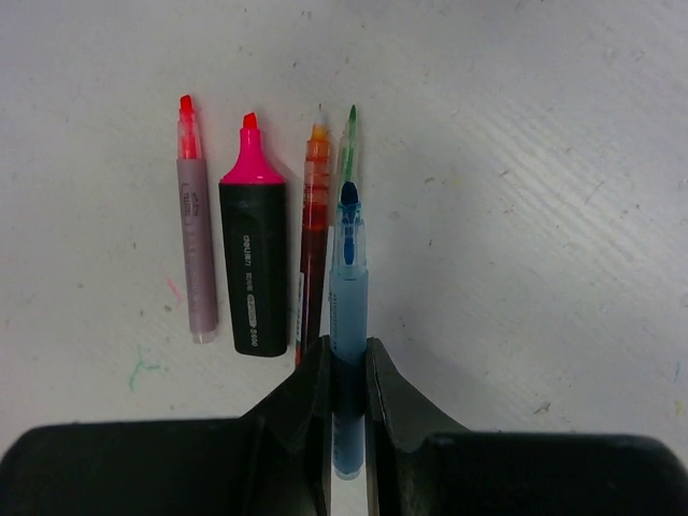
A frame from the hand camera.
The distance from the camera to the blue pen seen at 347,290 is 5.2 inches.
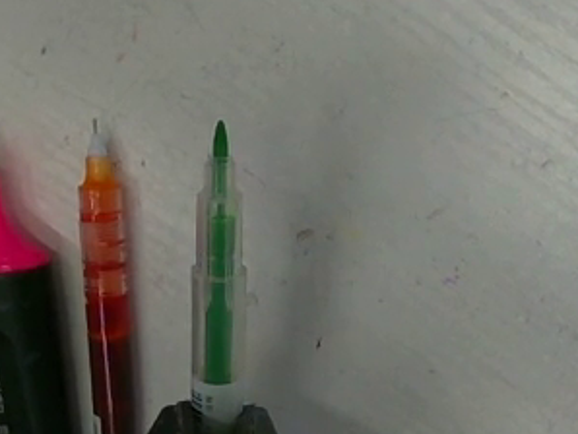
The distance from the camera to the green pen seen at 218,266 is 5.8 inches.
